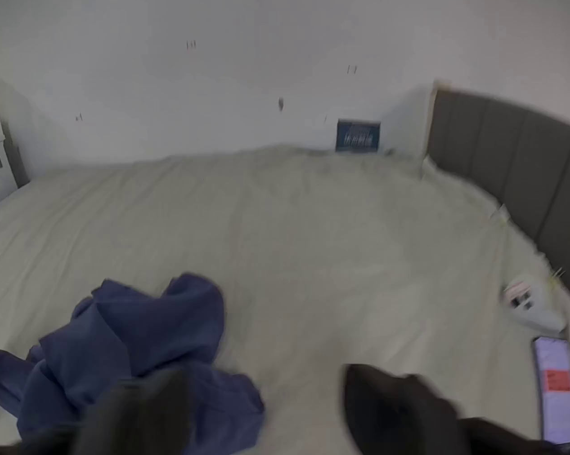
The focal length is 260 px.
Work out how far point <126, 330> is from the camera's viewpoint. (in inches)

8.4 inches

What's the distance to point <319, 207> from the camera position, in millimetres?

512 millimetres

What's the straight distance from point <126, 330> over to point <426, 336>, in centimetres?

33.7 centimetres

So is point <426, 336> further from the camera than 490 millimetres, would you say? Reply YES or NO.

NO

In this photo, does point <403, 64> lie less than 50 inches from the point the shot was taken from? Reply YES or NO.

YES

